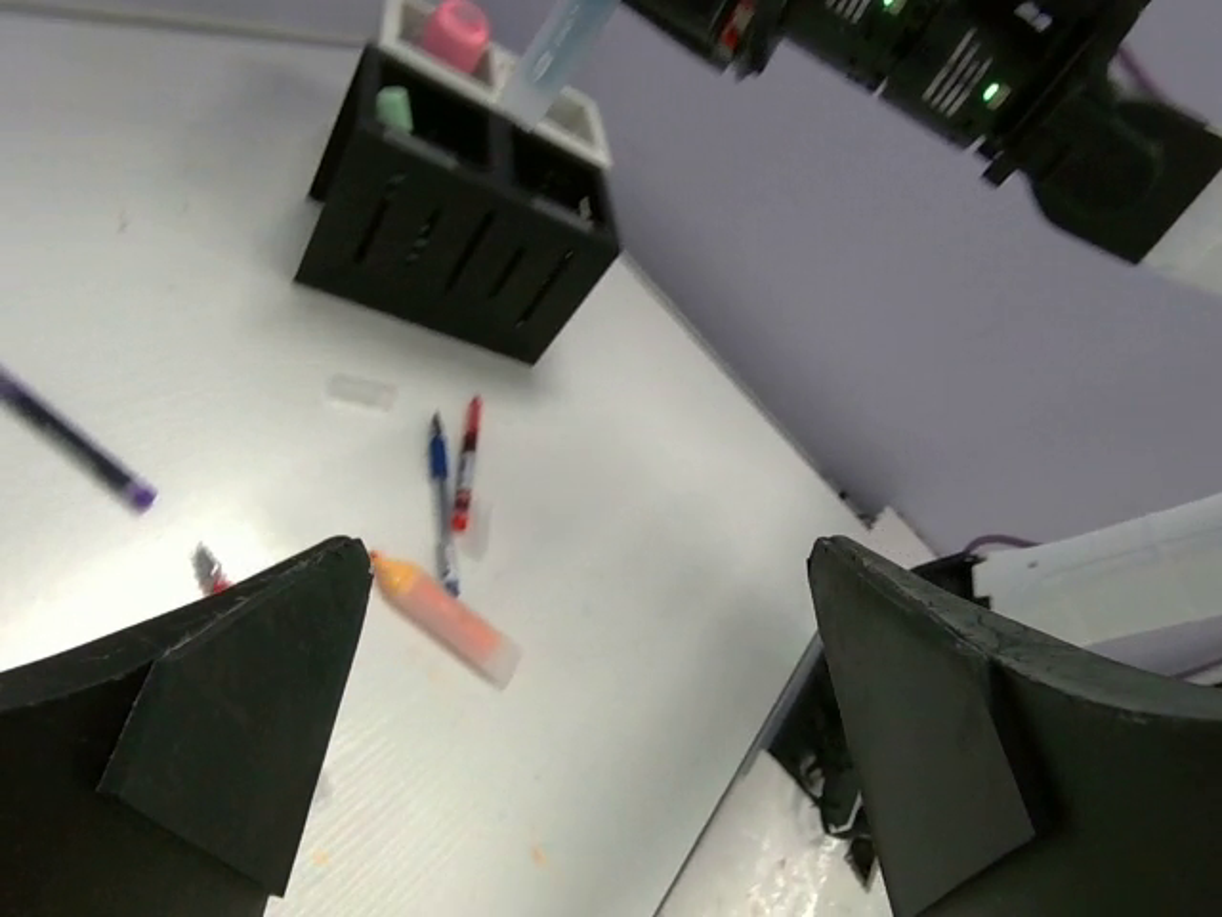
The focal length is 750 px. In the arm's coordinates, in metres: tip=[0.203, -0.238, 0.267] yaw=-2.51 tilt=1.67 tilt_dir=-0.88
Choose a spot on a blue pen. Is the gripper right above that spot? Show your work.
Blue pen: pixel (440, 463)
Spot straight below the gripper: (264, 888)
Offset right in the image ≈ 0.026 m
Offset up in the image ≈ 0.247 m
Image right, in the arm's axes = (cos(yaw), sin(yaw)) = (cos(-2.51), sin(-2.51)) = (-0.807, -0.590)
Image up, in the arm's axes = (-sin(yaw), cos(yaw)) = (0.590, -0.807)
Move = offset right · image right + offset up · image up = 0.026 · (-0.807, -0.590) + 0.247 · (0.590, -0.807) = (0.125, -0.215) m
Goal = tip + move = (0.203, -0.238) + (0.125, -0.215) = (0.328, -0.453) m
Length of the move = √(0.125² + (-0.215)²) = 0.249 m
Lined up (within 0.02 m)? 0.249 ≥ 0.02, so no
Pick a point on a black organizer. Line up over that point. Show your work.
Black organizer: pixel (464, 228)
Spot straight below the gripper: (264, 888)
Offset right in the image ≈ -0.016 m (as if seen from straight overhead; perspective puts the point's pixel right of the landing spot)
Offset up in the image ≈ 0.360 m
Image right, in the arm's axes = (cos(yaw), sin(yaw)) = (cos(-2.51), sin(-2.51)) = (-0.807, -0.590)
Image up, in the arm's axes = (-sin(yaw), cos(yaw)) = (0.590, -0.807)
Move = offset right · image right + offset up · image up = -0.016 · (-0.807, -0.590) + 0.360 · (0.590, -0.807) = (0.225, -0.281) m
Goal = tip + move = (0.203, -0.238) + (0.225, -0.281) = (0.428, -0.519) m
Length of the move = √(0.225² + (-0.281)²) = 0.360 m
Lined up to begin with (within 0.02 m)? 0.360 ≥ 0.02, so no
